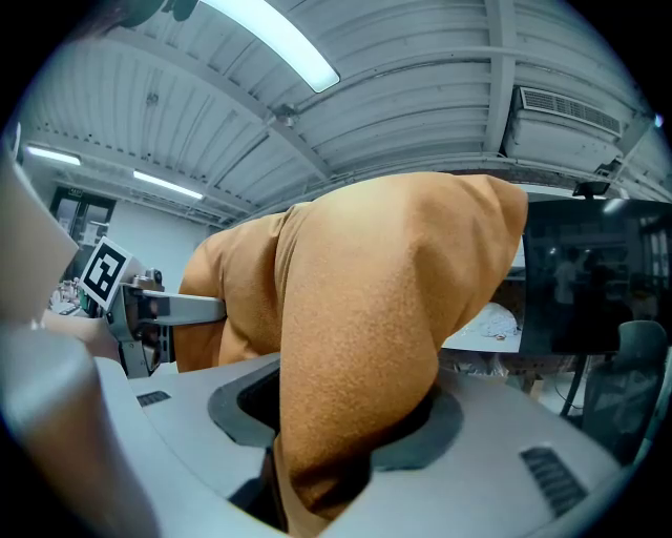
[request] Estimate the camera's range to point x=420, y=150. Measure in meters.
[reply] 1.493
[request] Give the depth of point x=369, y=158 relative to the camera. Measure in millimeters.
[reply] 1766
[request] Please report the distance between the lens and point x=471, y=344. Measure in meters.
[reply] 0.602
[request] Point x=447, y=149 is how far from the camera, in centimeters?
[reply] 136.0
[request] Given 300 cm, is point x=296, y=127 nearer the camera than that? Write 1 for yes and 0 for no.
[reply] 1
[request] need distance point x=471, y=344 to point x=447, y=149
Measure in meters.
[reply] 2.061
